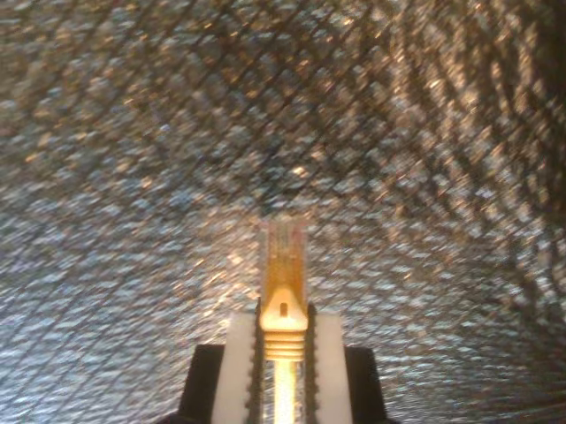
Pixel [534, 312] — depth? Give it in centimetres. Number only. 24.5
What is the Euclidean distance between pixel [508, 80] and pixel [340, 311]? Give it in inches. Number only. 4.5
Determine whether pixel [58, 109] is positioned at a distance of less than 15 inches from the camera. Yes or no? Yes.
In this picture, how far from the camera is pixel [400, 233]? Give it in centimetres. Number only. 22.1
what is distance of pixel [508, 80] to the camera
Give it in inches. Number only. 7.8
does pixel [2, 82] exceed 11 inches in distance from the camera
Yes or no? No.
